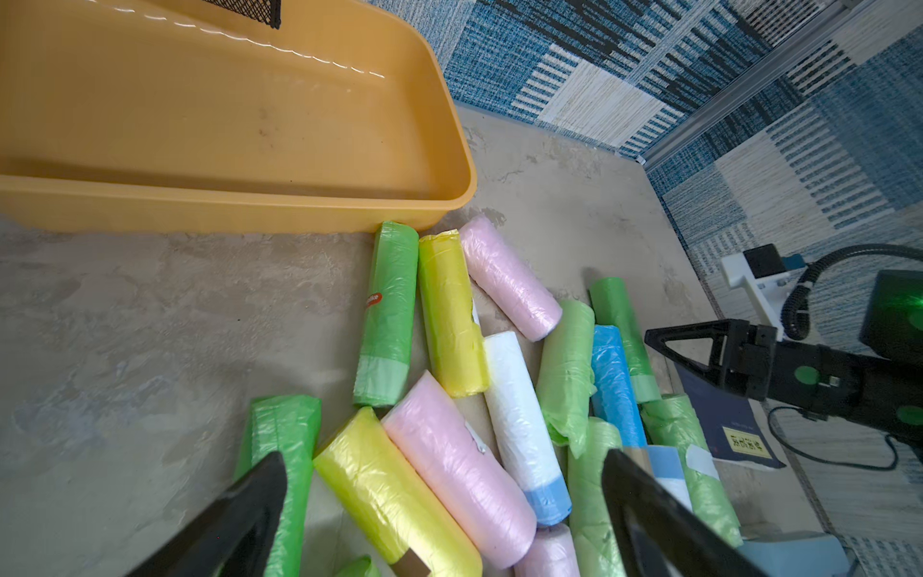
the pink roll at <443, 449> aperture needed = 46 millimeters.
